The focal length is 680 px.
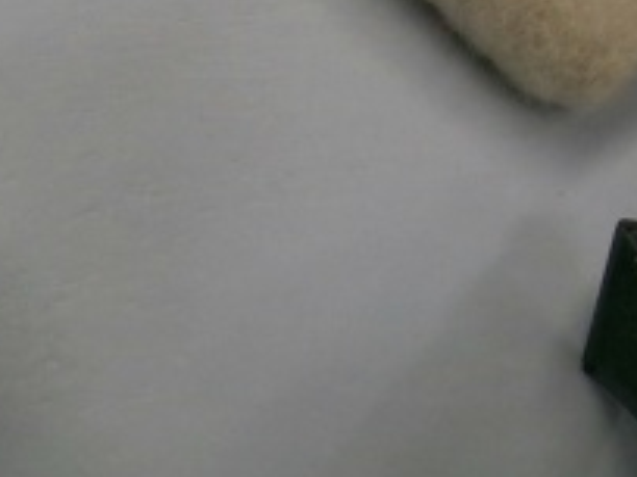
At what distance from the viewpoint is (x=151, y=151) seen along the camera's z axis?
0.359 feet

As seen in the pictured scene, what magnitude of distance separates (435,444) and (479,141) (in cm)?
5.2

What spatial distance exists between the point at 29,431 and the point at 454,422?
2.33 inches

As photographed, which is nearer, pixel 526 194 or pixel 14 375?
pixel 14 375

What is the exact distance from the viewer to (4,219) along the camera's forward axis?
0.100m

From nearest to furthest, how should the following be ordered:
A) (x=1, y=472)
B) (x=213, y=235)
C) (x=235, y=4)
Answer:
(x=1, y=472), (x=213, y=235), (x=235, y=4)

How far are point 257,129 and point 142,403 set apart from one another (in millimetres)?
49

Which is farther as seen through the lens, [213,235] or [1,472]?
[213,235]

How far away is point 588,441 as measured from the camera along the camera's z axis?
0.101 meters

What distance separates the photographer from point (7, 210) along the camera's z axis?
0.101 m

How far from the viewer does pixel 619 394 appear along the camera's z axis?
9.3 cm

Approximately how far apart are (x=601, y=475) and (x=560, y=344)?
19mm

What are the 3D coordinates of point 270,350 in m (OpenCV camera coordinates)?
(-0.007, 0.016, 0.098)

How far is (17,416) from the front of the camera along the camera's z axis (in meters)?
0.088

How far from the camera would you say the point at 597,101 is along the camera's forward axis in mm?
117

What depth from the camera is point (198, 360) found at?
9.6 centimetres

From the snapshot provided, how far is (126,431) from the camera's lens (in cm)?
9.0

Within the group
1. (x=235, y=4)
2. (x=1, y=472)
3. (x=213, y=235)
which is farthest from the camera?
(x=235, y=4)

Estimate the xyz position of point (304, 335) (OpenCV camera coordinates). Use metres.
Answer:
(-0.002, 0.014, 0.100)

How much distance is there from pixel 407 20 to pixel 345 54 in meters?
0.015

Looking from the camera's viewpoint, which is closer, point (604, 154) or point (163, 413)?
point (163, 413)

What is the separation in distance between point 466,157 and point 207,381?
0.058 m

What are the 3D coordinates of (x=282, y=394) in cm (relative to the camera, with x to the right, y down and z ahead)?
(-0.5, 2.2, 9.6)
